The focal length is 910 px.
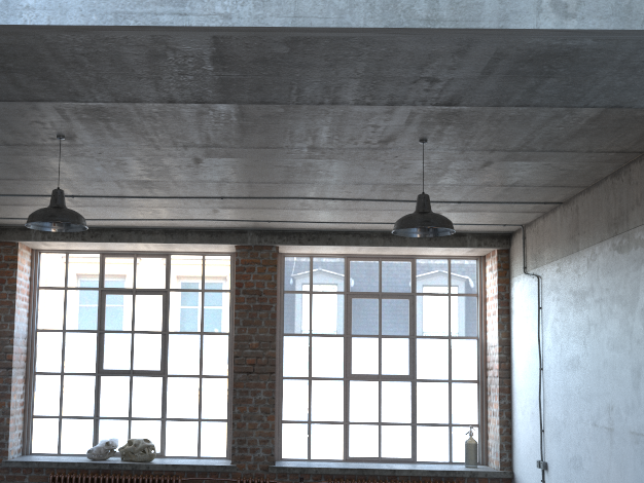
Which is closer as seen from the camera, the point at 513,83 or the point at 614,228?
the point at 513,83

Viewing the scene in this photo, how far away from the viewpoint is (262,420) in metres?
11.8

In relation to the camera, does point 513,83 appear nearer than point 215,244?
Yes

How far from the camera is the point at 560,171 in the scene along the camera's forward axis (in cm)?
857

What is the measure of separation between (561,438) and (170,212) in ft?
16.6

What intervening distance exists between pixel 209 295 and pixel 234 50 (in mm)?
8879

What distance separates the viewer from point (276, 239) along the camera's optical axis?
12024mm

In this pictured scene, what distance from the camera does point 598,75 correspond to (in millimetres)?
4460

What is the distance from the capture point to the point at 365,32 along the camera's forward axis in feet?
12.8

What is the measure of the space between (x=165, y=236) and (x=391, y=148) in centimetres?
503

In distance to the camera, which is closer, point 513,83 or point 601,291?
point 513,83

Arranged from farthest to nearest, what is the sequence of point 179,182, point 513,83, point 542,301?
point 542,301, point 179,182, point 513,83

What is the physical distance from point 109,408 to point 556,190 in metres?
6.72

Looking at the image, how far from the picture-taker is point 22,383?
12.2 meters

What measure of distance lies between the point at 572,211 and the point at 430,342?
12.2 feet

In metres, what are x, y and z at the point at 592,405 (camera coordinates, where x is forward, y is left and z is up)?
(8.98, -2.59, -1.58)

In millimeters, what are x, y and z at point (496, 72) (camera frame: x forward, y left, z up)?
(4406, -817, 796)

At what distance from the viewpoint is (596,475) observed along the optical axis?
882cm

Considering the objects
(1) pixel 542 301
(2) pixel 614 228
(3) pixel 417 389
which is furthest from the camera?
(3) pixel 417 389

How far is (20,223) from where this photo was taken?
11.6m

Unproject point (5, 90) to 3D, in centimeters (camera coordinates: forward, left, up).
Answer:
(464, 164, 78)

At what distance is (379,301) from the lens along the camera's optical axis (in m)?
12.8

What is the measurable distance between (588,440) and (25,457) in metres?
7.19
